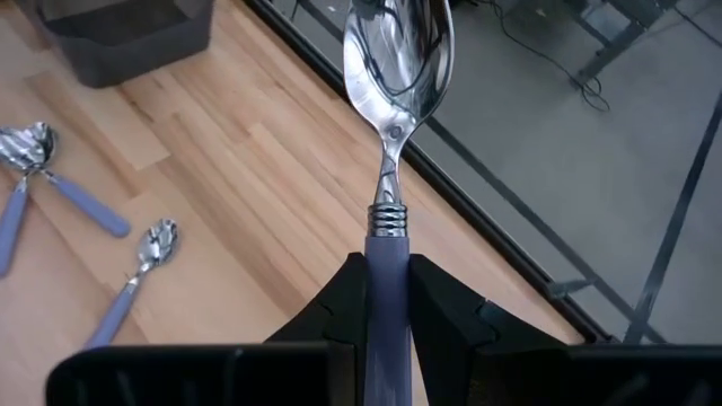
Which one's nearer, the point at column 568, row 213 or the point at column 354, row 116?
The point at column 354, row 116.
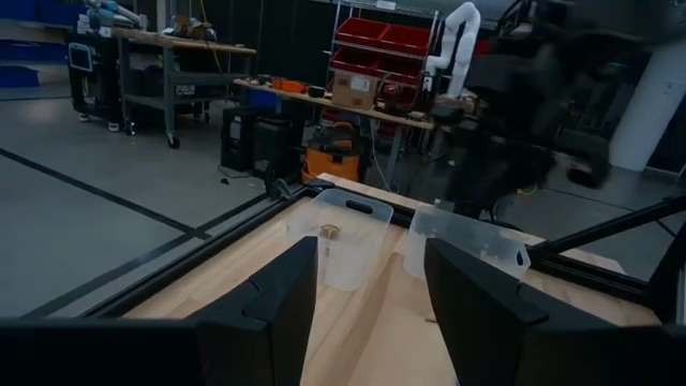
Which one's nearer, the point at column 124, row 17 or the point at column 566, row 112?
The point at column 566, row 112.
